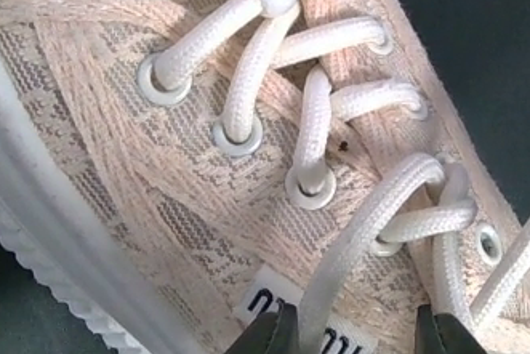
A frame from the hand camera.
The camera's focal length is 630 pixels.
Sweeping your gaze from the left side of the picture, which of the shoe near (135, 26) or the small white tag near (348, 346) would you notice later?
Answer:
the small white tag
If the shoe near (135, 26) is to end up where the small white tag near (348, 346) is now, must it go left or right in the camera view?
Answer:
right
